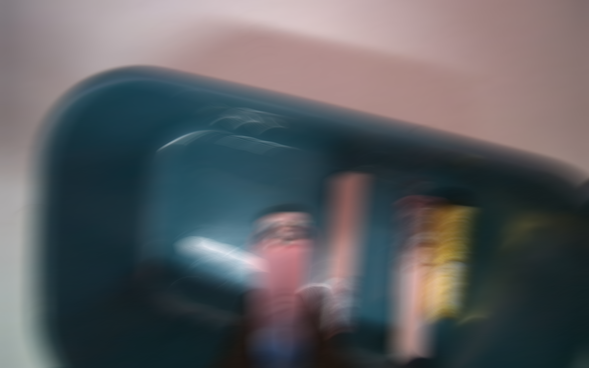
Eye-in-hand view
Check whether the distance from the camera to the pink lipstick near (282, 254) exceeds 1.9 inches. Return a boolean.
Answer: true
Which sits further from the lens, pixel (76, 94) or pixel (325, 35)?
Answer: pixel (325, 35)
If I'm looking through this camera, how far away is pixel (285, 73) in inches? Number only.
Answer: 5.6
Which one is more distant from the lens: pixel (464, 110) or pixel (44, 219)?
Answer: pixel (464, 110)
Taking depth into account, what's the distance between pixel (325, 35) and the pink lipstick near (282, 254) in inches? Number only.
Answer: 5.3
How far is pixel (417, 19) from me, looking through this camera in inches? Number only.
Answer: 5.2
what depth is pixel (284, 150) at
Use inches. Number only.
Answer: 5.8
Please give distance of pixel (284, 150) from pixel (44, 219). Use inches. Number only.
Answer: 5.2
